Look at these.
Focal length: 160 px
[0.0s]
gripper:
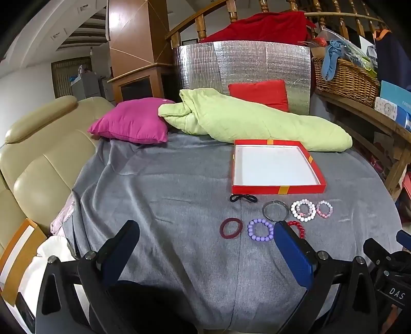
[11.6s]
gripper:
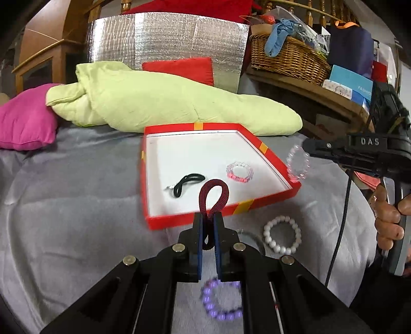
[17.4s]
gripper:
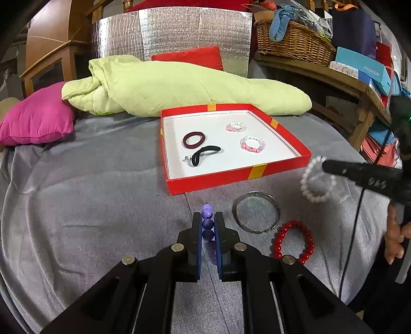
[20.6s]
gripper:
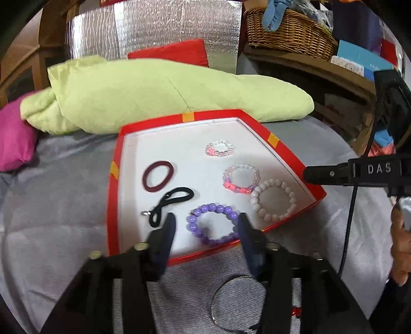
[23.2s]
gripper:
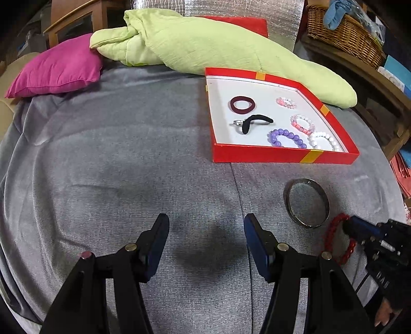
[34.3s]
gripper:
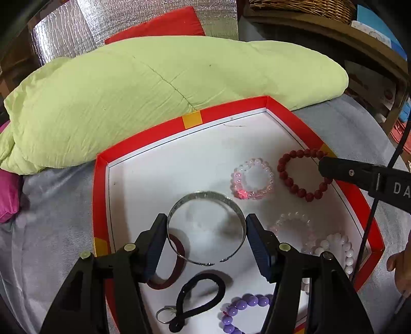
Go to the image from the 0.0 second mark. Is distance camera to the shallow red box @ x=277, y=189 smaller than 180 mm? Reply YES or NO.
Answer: NO.
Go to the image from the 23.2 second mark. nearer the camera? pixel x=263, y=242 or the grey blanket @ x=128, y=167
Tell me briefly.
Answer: Closer: pixel x=263, y=242
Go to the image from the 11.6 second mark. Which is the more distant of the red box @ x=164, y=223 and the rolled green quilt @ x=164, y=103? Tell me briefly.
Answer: The rolled green quilt, I'd say.
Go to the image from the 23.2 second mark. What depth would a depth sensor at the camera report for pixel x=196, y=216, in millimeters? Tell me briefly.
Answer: 144 mm or so.
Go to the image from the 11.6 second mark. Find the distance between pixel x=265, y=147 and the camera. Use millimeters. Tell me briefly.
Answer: About 348 mm from the camera.
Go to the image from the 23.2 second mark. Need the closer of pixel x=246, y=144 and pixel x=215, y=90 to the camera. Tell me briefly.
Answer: Pixel x=246, y=144 is closer to the camera.
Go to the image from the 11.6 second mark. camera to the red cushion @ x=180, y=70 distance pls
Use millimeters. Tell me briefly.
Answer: About 740 mm.
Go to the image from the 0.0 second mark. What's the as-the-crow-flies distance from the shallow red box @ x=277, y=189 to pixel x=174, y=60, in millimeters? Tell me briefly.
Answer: approx 1181 mm
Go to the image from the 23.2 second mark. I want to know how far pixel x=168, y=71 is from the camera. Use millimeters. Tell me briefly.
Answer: Maybe 353 mm.
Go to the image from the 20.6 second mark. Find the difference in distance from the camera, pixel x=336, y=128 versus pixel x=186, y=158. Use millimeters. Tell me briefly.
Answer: Around 328 mm, I think.
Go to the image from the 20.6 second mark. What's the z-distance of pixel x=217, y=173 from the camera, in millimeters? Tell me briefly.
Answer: Approximately 225 mm.
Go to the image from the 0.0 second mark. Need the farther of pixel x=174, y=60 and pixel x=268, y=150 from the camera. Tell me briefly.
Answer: Pixel x=174, y=60, by depth.
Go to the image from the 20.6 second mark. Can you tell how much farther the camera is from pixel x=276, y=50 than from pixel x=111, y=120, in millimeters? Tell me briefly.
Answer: That's about 232 mm.
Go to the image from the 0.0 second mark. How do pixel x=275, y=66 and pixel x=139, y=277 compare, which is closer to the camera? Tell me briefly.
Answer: The closer one is pixel x=139, y=277.
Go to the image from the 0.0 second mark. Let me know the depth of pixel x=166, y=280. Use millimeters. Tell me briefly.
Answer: It's roughly 245 mm from the lens.
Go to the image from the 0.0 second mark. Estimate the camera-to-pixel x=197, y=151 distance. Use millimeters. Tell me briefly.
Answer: Close to 629 mm.
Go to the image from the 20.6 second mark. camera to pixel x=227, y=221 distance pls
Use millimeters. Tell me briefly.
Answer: Approximately 174 mm.
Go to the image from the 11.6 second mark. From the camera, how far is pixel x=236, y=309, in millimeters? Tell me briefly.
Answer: That's 125 mm.
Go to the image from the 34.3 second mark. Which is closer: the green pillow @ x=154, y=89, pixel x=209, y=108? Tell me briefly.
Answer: The green pillow @ x=154, y=89, by the look of it.
